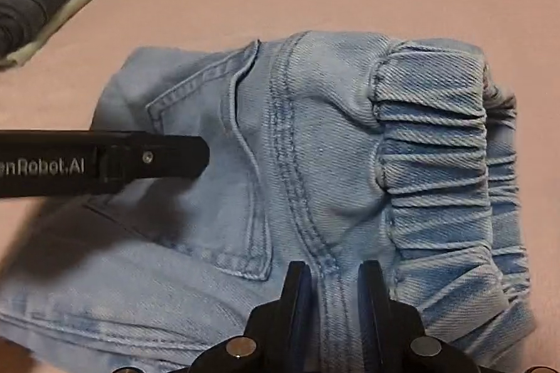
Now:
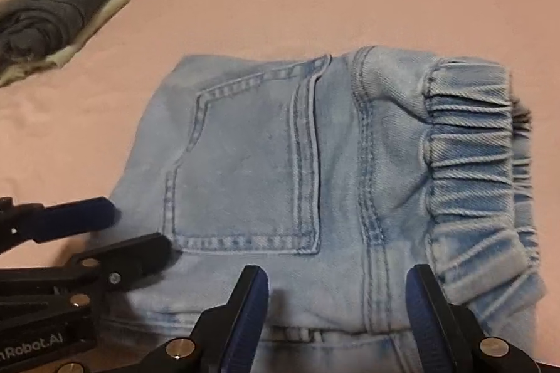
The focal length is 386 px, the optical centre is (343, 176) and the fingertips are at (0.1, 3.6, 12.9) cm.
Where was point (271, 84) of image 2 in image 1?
[209, 86]
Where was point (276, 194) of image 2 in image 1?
[224, 209]
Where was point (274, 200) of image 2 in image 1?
[223, 216]
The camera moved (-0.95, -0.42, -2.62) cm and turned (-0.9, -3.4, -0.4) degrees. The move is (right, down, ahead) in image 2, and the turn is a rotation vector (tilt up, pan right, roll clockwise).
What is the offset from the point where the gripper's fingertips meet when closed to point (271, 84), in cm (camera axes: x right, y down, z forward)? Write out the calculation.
Same point in image 1: (209, 86)
Lens distortion: too large to triangulate
Estimated depth ≈ 18.0 cm
Right of the camera ≈ -3.5 cm
Down from the camera ≈ -4.4 cm
Offset = (right, down, depth) - fingertips = (-3.5, -4.4, 18.0) - (0.1, 3.6, 12.9) = (-3.6, -8.0, 5.1) cm
If I closed now, would that point be between the fingertips? no
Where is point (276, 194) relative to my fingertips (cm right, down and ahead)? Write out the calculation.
Same point in image 1: (224, 209)
Lens distortion: too large to triangulate
Estimated depth ≈ 15.9 cm
Right of the camera = (x - centre x) × depth / focal length = (276 - 343) × 15.9 / 386 = -2.8 cm
Down from the camera = (y - centre y) × depth / focal length = (194 - 176) × 15.9 / 386 = 0.7 cm
Offset = (right, down, depth) - fingertips = (-2.8, 0.7, 15.9) - (0.1, 3.6, 12.9) = (-2.9, -2.9, 3.0) cm
If I closed now, would that point be between the fingertips? no
